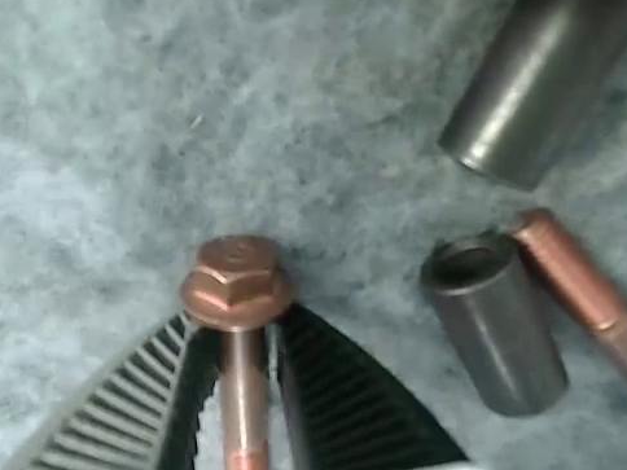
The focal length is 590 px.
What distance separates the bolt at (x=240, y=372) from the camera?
0.113 m
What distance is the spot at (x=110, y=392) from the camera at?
0.094 m
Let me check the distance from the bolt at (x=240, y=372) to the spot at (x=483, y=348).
0.048 m
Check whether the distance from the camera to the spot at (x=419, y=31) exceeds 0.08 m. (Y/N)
Y
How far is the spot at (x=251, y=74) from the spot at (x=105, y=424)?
0.065 m
